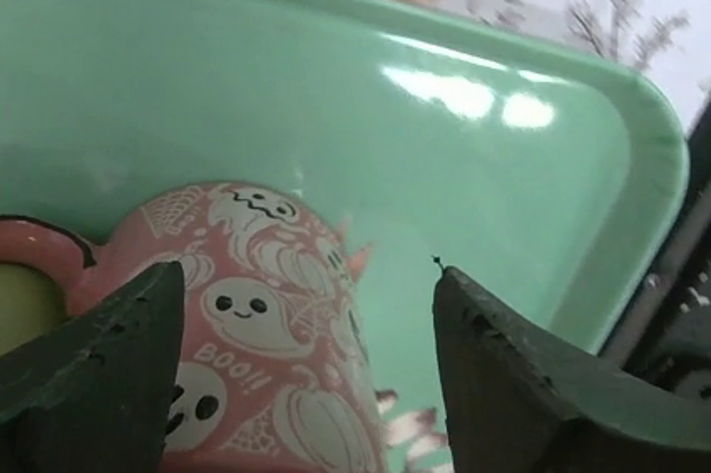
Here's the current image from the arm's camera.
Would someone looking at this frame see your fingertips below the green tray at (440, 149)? Yes.
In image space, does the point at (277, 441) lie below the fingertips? Yes.
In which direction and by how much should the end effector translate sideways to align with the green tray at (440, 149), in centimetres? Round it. Roughly 4 centimetres right.
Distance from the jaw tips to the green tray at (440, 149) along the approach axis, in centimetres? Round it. About 7 centimetres.
